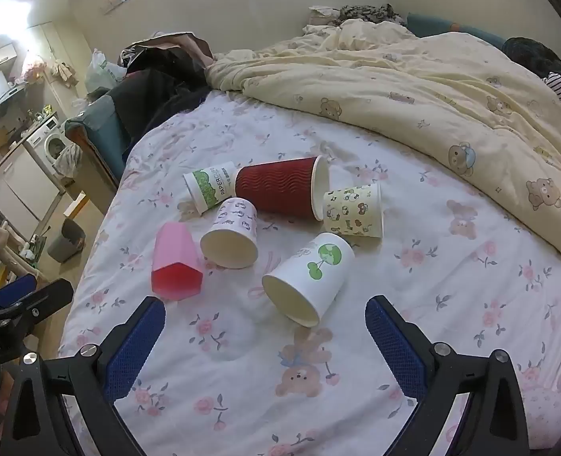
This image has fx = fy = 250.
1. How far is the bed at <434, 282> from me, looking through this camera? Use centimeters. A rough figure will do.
23 cm or so.
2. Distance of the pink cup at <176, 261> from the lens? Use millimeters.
252 mm from the camera.
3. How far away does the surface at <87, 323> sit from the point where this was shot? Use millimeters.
Around 254 mm.
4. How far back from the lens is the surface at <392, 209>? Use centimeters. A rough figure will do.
I'd say 31 cm.
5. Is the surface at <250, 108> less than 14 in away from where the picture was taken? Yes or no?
no
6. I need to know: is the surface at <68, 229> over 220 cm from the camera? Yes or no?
no
